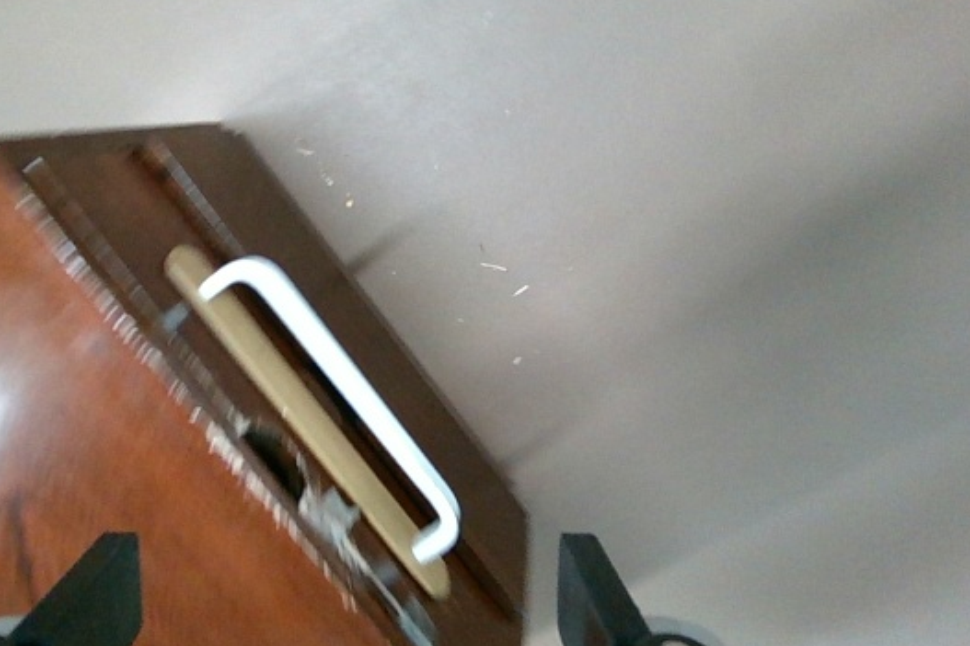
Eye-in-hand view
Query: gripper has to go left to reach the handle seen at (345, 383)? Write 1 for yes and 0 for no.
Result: 1
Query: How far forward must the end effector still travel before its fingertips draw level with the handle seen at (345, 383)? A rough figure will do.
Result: Around 0.15 metres to go.
